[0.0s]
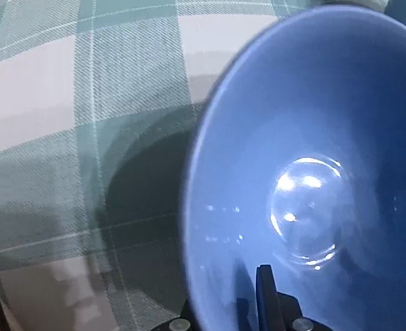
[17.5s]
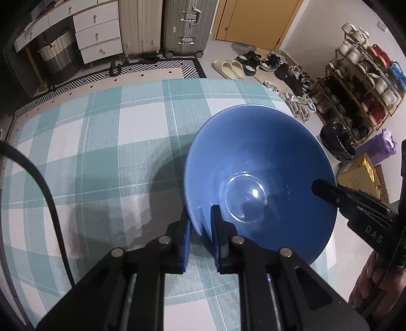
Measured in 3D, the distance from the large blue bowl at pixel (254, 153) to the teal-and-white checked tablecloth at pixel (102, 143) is 211 millimetres.
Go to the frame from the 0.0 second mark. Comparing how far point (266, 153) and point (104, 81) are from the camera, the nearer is point (266, 153).
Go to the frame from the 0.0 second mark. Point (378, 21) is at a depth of 79 millimetres.
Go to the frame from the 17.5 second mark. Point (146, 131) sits 210 millimetres from the camera.
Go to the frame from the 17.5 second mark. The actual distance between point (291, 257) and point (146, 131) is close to 218 millimetres.
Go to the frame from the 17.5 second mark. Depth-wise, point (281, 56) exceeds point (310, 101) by 402 millimetres.
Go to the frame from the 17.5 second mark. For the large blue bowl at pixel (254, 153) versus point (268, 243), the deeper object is the large blue bowl at pixel (254, 153).
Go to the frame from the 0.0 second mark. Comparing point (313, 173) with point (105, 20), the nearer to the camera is point (313, 173).
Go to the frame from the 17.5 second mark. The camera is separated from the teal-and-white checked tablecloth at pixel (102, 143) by 191 millimetres.
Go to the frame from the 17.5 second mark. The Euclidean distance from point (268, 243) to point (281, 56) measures 1985 millimetres.
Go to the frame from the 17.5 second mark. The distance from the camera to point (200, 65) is 982 millimetres.
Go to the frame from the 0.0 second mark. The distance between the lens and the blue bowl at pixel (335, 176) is 145 millimetres.
